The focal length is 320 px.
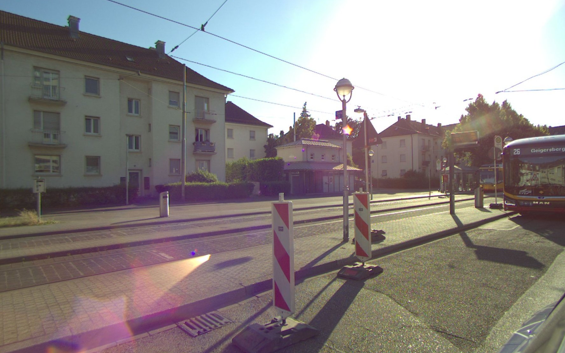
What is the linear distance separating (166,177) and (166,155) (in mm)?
1847

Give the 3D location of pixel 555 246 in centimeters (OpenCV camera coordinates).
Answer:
(605, 149, 724)

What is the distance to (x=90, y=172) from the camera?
23117 mm

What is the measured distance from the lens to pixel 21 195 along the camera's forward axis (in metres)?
17.3

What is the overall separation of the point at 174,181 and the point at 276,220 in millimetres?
18663

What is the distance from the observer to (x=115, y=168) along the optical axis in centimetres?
2413

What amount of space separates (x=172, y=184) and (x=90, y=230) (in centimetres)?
1317

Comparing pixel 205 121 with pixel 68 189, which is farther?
pixel 205 121

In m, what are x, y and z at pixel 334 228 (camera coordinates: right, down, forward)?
(1.61, 1.58, 9.96)

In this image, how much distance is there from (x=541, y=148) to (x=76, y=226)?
17.3 metres

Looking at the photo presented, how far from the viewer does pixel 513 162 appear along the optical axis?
14581 millimetres

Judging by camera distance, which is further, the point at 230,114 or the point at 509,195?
the point at 230,114

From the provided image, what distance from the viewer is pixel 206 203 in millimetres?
21923

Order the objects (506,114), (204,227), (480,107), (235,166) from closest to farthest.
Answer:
(204,227) → (235,166) → (506,114) → (480,107)

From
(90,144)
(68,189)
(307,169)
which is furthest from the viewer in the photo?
(307,169)

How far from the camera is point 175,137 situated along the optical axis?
91.3 feet

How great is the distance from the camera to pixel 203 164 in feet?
97.3

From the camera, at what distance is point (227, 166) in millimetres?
37127

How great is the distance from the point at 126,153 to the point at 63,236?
12678mm

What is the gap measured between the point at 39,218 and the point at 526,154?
20641mm

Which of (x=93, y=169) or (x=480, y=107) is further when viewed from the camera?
(x=480, y=107)

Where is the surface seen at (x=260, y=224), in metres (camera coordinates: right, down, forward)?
(-0.74, 1.53, 10.40)

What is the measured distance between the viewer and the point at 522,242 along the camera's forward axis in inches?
300
